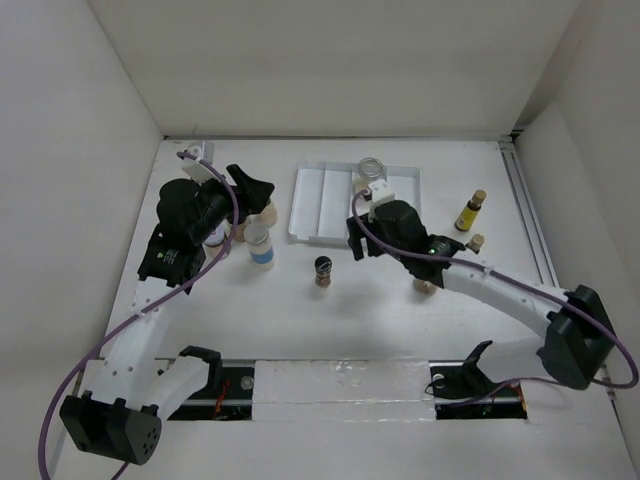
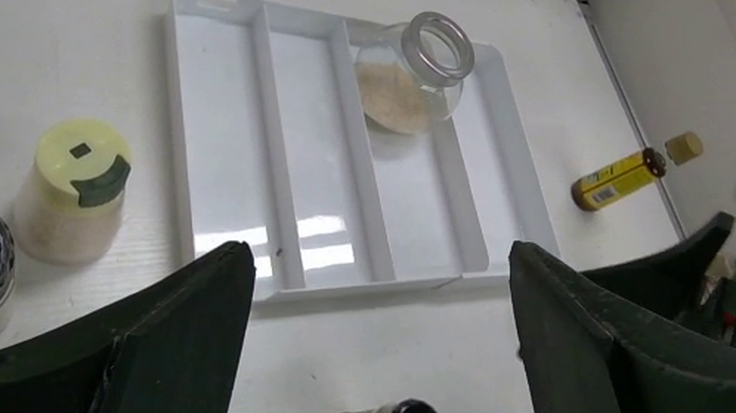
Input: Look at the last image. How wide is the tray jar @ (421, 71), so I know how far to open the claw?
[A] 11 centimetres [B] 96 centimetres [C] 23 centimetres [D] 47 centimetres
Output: [A] 11 centimetres
